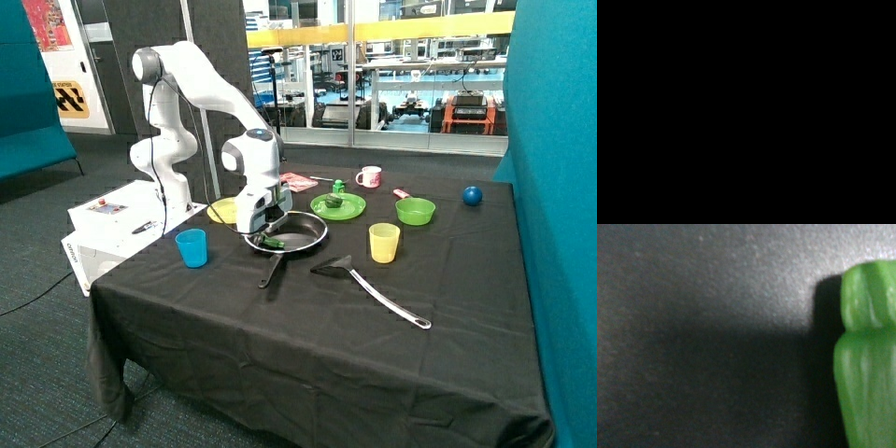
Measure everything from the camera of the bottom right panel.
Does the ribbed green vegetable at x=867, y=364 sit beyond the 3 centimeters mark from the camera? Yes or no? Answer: Yes.
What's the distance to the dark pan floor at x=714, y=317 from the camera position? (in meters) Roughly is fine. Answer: 0.07 meters.
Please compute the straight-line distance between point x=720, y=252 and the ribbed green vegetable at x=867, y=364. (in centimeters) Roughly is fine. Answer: 4 centimeters.
